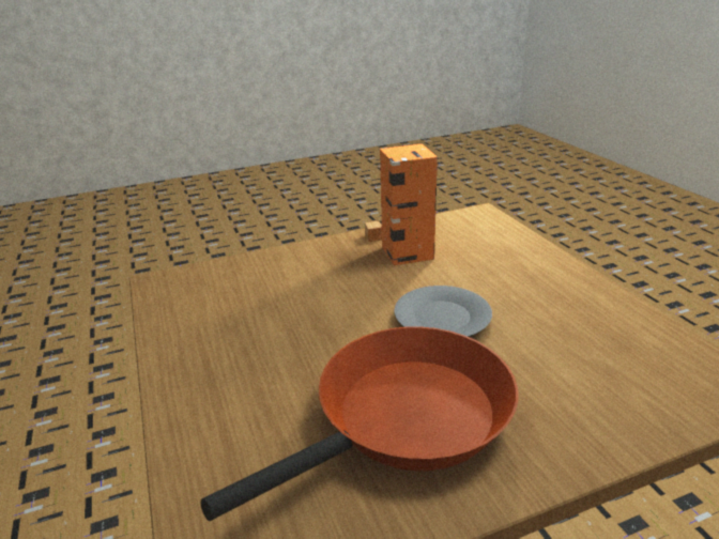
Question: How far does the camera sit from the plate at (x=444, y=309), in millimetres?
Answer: 920

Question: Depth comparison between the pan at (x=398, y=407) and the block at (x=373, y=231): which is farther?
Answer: block

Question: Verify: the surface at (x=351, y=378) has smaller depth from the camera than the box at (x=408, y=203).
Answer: Yes.

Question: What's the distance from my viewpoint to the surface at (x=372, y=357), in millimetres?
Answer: 796

